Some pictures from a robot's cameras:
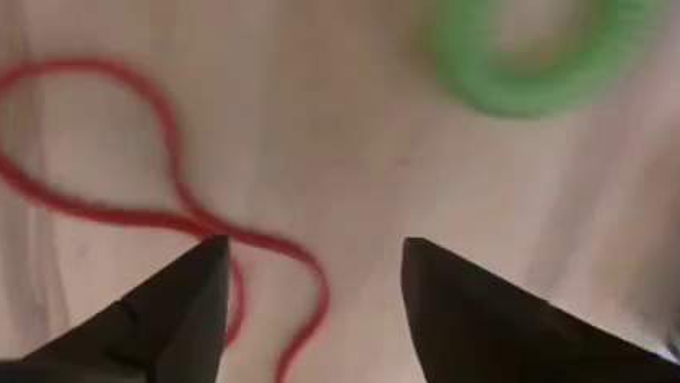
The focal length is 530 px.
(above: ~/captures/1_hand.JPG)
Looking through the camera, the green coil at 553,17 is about 0.11 metres away.
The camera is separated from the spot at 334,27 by 0.10 metres.
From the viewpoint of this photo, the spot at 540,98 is 0.11 metres away.
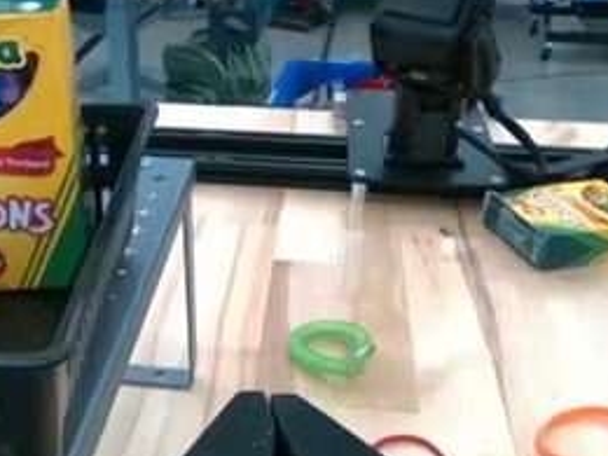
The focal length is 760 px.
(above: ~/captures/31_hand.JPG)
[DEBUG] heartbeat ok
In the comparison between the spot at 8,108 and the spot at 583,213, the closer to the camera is the spot at 8,108.
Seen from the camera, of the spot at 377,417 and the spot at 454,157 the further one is the spot at 454,157.
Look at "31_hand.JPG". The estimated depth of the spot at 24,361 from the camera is 0.15 metres.
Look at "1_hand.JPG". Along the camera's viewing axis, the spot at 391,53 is 0.11 metres out.
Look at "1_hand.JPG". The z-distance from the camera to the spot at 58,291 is 0.12 metres.
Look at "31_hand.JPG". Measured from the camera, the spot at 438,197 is 0.65 metres away.
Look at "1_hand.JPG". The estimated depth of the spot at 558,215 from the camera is 0.14 metres.
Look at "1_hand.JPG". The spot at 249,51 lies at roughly 0.10 metres from the camera.
